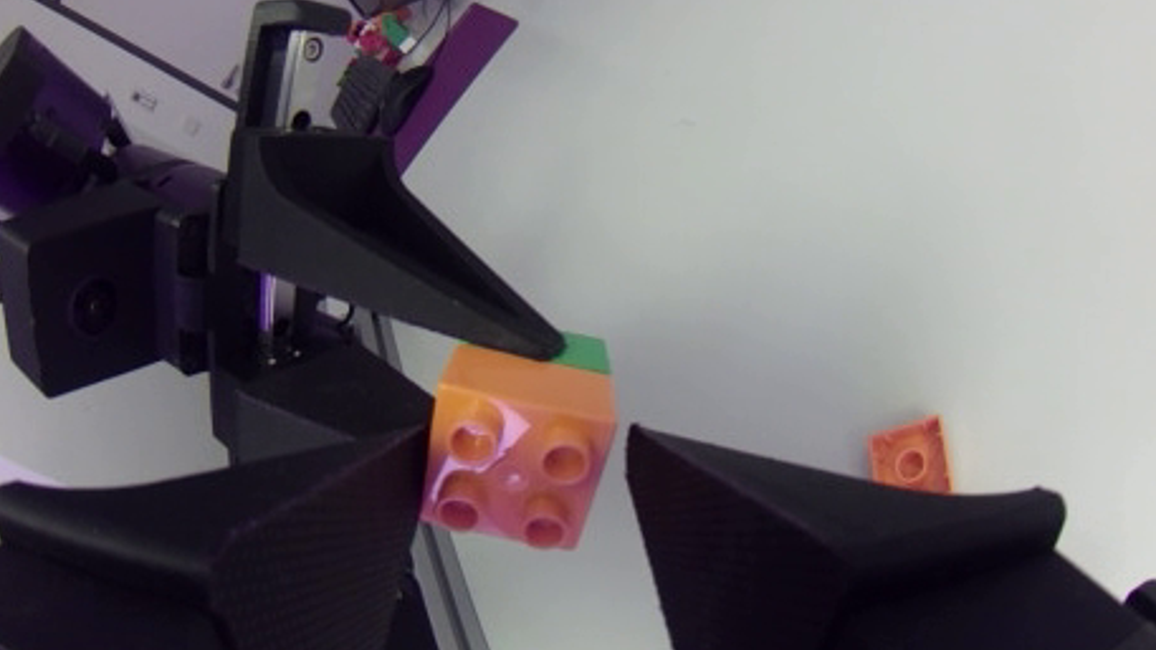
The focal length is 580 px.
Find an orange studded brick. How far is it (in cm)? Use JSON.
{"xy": [514, 451], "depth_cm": 9.7}
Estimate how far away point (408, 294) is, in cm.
11.5
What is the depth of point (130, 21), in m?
2.136
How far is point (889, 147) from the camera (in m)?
0.250
